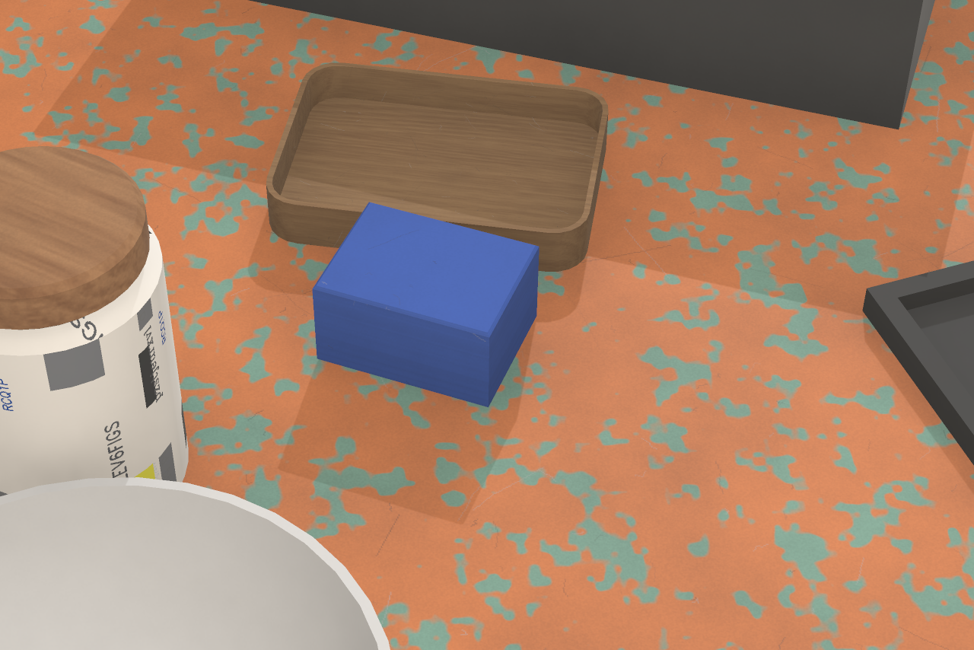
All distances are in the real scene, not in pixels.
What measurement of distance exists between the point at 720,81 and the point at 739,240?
0.082 meters

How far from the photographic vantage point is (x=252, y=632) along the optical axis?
0.567 m

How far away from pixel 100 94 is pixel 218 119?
48 millimetres

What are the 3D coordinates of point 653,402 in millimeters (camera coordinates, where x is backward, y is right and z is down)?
(-655, 53, 24)

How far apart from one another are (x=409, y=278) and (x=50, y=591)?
0.150m

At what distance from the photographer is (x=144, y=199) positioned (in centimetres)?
72.4

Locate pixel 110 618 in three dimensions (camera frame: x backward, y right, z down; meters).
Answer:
(-0.575, -0.105, 0.082)

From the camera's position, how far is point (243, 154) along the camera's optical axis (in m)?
0.742

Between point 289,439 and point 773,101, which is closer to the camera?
point 289,439

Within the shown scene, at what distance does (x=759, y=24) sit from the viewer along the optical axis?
74.3cm

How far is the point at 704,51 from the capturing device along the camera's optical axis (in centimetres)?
75.9

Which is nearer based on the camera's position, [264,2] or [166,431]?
[166,431]

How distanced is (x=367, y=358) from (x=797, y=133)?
0.196m

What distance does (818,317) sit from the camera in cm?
68.4

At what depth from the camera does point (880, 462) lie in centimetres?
63.7

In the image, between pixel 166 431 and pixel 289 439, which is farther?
pixel 289 439

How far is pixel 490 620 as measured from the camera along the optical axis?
1.943 ft
